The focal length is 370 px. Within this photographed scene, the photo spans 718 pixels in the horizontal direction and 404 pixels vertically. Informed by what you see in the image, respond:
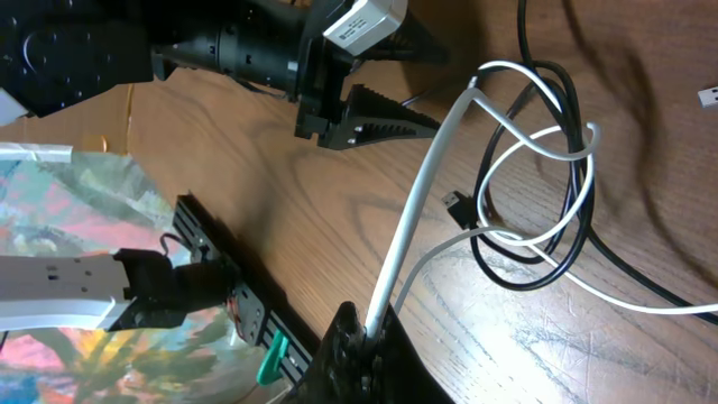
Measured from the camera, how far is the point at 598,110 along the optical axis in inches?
8.91

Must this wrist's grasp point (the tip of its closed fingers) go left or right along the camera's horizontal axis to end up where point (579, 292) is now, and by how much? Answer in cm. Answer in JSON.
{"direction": "right", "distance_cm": 14.7}

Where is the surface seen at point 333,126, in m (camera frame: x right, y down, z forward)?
(-0.014, -0.049, 0.240)

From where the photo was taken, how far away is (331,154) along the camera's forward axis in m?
0.389

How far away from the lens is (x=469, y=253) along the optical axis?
0.946ft

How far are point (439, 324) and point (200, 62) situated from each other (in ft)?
0.887

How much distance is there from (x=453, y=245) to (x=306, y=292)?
202 millimetres

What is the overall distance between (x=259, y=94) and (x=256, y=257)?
8.55 inches

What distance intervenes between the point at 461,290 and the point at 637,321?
0.114 m

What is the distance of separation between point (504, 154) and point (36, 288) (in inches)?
16.11

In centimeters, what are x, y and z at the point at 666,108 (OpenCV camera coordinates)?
(17.7, -5.2, 20.4)

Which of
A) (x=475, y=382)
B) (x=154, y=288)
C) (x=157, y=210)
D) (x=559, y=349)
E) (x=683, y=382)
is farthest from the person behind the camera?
(x=157, y=210)

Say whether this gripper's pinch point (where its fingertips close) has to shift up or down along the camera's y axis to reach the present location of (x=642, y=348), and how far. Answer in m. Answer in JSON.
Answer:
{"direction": "down", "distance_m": 0.054}

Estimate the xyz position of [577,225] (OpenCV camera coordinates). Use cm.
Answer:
(14.4, 1.6, 23.6)

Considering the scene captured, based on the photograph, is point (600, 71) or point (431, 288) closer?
point (600, 71)

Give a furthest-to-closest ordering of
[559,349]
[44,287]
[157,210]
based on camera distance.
[157,210] → [44,287] → [559,349]

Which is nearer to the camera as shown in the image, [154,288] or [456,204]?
[456,204]

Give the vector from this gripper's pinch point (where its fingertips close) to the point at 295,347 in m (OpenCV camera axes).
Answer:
(-0.068, 0.133, 0.319)

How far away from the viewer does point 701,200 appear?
19.6cm

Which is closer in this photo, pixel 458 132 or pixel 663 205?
pixel 663 205

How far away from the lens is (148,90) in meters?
0.743

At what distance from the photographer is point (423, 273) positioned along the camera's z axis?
0.318 meters

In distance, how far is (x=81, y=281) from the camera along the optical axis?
1.155ft

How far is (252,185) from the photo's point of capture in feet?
1.618

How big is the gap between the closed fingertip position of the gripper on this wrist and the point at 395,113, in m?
0.170

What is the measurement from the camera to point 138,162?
2.620ft

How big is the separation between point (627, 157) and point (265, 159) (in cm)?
38.0
